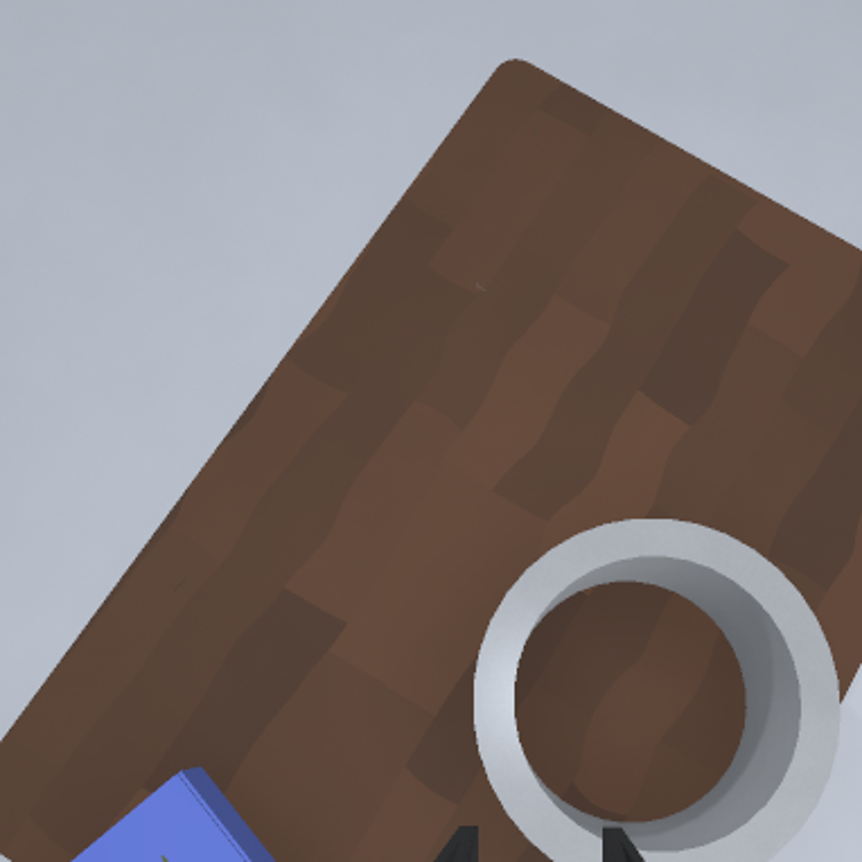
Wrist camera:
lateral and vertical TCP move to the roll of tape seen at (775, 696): right: 2.7 inches and up: 0.5 inches
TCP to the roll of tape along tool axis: 3.2 inches
